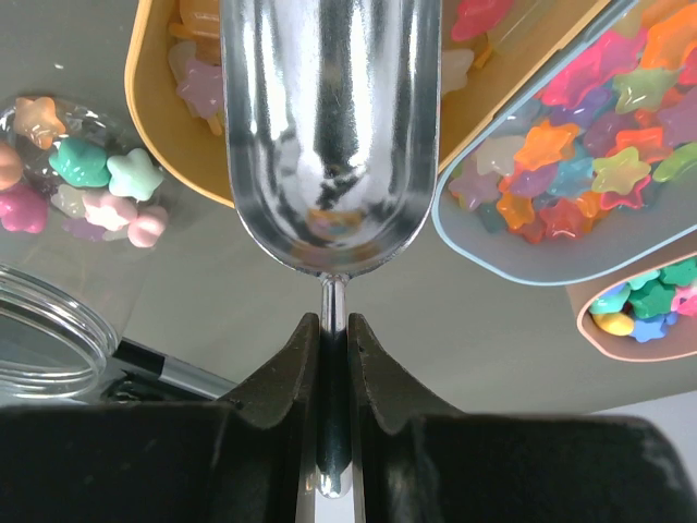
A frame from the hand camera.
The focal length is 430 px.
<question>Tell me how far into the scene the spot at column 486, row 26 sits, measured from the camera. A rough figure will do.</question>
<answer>13 cm</answer>
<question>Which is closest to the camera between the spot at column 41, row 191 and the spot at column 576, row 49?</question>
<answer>The spot at column 576, row 49</answer>
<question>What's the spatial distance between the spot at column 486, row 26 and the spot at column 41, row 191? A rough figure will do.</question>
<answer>21 cm</answer>
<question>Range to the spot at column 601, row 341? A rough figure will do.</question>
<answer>24 cm</answer>
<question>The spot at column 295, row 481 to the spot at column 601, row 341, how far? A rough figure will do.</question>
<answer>24 cm</answer>
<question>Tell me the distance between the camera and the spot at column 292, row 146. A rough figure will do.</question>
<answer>10 cm</answer>
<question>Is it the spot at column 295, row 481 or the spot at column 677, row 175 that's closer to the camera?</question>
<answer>The spot at column 295, row 481</answer>
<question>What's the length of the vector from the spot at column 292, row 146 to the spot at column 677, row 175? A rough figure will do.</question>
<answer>16 cm</answer>
